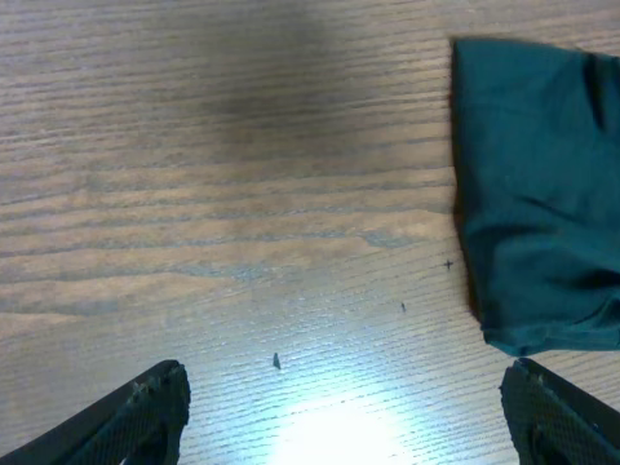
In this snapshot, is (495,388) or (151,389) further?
(495,388)

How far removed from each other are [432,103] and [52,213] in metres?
0.232

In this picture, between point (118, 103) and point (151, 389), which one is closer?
point (151, 389)

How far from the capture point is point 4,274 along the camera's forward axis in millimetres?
242

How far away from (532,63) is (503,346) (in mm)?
184

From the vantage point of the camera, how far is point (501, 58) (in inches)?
10.31

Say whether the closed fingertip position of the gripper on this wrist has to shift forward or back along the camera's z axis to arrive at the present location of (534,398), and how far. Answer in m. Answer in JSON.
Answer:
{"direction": "back", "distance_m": 0.017}

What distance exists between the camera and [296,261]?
0.818 feet

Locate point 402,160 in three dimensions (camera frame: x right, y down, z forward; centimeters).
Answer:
(5.8, -4.4, 25.6)

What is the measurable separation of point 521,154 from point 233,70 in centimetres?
18.4

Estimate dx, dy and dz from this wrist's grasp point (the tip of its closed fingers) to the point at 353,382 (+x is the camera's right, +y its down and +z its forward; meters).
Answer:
(0.018, 0.055, 0.151)

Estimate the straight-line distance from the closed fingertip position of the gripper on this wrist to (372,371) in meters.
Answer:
0.162

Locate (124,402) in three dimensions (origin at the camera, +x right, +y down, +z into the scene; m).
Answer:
(-0.031, 0.029, 0.074)

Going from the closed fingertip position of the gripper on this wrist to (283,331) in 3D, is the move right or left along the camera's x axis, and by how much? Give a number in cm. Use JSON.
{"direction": "left", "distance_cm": 2.3}

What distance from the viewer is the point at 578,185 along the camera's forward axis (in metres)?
0.248

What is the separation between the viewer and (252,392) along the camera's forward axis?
24.3cm

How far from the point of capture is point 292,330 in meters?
0.246

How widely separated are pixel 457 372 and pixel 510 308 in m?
0.051

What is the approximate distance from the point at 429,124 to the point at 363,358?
0.150m

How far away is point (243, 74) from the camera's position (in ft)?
0.840

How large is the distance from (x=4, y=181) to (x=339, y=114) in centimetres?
19.1

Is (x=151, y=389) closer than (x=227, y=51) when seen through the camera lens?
Yes

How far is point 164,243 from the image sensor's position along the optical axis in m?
0.247

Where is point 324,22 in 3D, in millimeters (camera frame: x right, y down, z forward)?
(10, -131, 261)

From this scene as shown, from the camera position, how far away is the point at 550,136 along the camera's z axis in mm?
255
